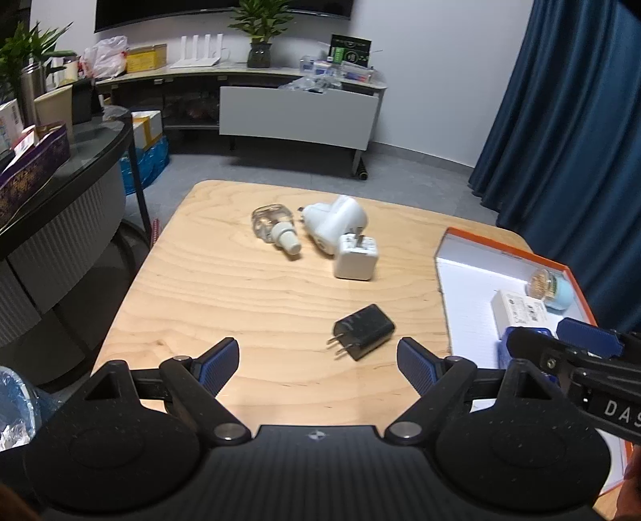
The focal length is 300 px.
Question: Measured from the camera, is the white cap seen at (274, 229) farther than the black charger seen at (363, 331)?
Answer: yep

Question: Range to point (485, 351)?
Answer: roughly 25.6 cm

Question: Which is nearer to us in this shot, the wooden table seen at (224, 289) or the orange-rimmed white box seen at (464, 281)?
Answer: the wooden table

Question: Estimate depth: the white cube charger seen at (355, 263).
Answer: roughly 28.9 cm

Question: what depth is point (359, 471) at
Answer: roughly 4.7 cm

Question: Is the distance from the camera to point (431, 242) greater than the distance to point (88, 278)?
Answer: nope

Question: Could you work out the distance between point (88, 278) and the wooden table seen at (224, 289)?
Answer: roughly 65.8 cm

